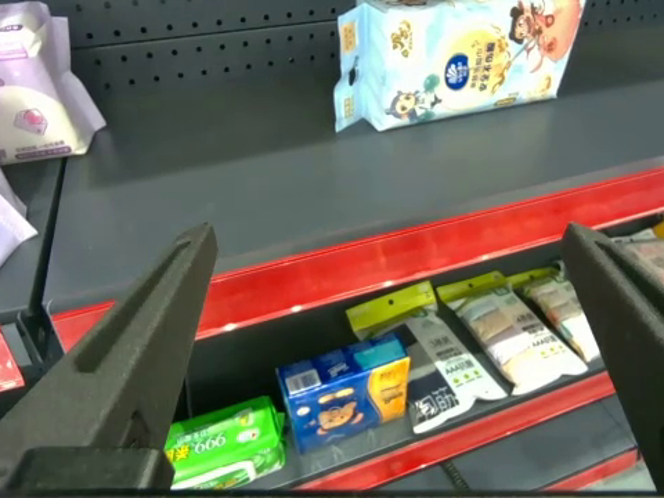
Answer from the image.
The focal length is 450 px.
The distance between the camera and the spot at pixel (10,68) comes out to 36.0 centimetres.
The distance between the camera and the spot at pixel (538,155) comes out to 38.3 centimetres.
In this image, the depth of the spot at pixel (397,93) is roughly 40.2 centimetres.
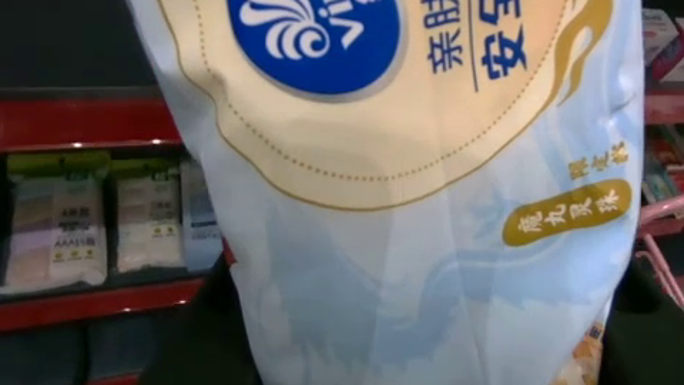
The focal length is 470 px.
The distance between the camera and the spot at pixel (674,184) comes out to 101.8 centimetres.
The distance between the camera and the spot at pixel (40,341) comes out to 100.6 centimetres.
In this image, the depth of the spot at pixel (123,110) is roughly 37.3 centimetres.
